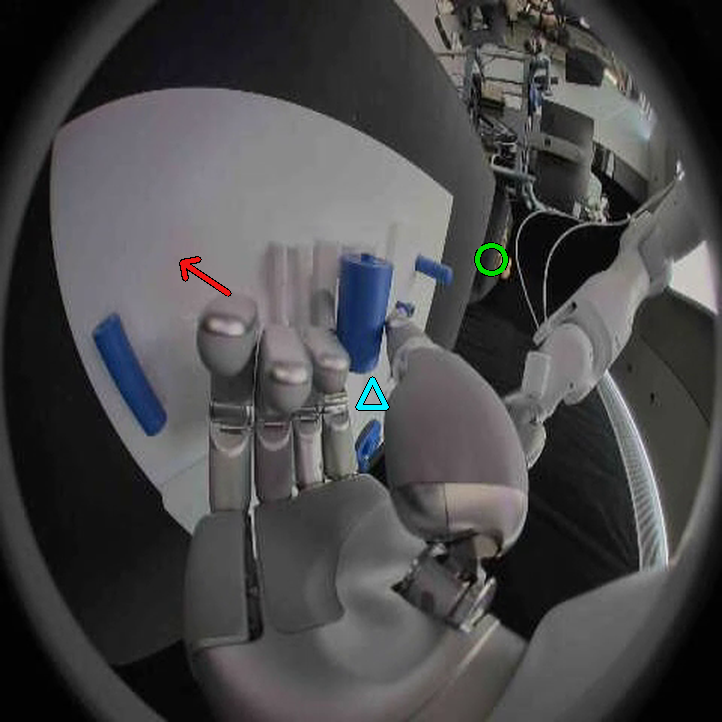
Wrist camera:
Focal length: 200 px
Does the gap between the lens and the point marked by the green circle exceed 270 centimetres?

nope

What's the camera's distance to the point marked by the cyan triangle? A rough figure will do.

The scene depth at the point marked by the cyan triangle is 27 centimetres.

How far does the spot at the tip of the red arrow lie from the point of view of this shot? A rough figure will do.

From the look of it, the spot at the tip of the red arrow is 7 centimetres from the camera.

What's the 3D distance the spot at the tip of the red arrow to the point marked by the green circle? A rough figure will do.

The 3D distance between the spot at the tip of the red arrow and the point marked by the green circle comes to 157 centimetres.

